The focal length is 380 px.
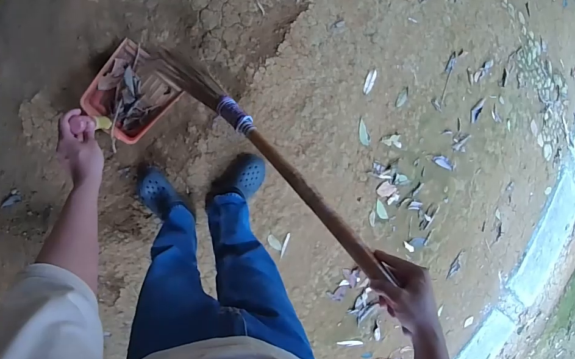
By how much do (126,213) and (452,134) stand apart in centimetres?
144.7

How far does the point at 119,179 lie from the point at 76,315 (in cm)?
100.1

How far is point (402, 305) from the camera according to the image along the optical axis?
46.5 cm

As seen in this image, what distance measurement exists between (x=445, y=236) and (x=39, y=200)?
1.808 m

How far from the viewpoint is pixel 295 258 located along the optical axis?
1.508 m

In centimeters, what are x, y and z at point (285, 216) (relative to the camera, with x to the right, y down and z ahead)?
(-0.7, 14.2, 144.7)

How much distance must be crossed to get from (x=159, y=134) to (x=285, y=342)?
0.870m

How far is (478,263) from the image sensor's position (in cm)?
195.2

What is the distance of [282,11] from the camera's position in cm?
126.5

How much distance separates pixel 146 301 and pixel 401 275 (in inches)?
18.93

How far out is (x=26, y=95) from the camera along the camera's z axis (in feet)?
3.390

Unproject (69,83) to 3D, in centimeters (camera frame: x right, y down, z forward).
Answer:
(-73.4, -31.7, 108.5)

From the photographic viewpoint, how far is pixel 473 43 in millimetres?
1622

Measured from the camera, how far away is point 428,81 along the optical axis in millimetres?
1563

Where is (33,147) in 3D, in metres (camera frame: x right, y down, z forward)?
(-0.871, -0.090, 1.080)

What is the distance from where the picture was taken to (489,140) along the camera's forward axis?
175.0cm

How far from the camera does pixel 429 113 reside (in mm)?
1583

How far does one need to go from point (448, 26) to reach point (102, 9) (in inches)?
58.12
